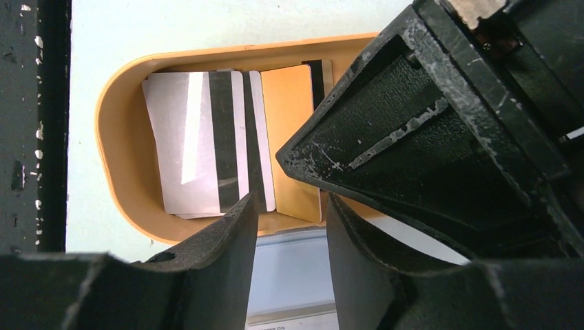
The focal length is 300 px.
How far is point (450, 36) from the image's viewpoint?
0.063 m

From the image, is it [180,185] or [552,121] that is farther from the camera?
[180,185]

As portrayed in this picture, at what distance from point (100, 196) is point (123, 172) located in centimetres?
5.2

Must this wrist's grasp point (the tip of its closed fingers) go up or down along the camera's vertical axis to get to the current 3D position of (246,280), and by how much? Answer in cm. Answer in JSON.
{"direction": "down", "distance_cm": 2.6}

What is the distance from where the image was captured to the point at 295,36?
0.187 m

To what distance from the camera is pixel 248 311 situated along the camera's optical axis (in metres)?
0.213

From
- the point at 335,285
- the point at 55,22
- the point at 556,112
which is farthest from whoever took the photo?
the point at 55,22

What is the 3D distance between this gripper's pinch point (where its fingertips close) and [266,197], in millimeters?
45

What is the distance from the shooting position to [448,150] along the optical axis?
8.0 cm

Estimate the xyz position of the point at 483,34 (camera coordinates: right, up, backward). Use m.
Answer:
(0.040, 0.028, -0.063)

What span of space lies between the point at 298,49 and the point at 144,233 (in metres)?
0.131

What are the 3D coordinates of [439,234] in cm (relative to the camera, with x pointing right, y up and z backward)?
(4.3, -2.0, -8.7)

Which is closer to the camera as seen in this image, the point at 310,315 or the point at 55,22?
the point at 55,22

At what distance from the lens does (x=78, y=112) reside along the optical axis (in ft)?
0.596

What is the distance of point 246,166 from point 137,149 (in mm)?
64

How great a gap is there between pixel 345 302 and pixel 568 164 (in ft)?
0.226

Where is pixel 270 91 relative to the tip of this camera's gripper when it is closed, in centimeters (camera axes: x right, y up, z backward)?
(-1.3, 6.2, -3.3)

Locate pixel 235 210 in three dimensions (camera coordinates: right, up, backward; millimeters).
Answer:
(-23, -18, -116)

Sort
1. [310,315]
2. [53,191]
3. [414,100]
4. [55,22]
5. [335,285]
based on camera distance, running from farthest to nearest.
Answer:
1. [310,315]
2. [53,191]
3. [55,22]
4. [335,285]
5. [414,100]

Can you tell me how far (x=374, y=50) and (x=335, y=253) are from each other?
0.075 metres

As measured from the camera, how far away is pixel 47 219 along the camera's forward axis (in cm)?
19.4

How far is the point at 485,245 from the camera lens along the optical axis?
3.18 inches

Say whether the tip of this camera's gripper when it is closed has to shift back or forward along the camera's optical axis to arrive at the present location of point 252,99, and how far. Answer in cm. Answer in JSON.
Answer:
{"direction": "forward", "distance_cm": 3.2}

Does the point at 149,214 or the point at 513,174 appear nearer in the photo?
the point at 513,174

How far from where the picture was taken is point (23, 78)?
17.2cm

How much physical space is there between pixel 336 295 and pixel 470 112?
0.271ft

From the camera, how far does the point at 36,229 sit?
19.3cm
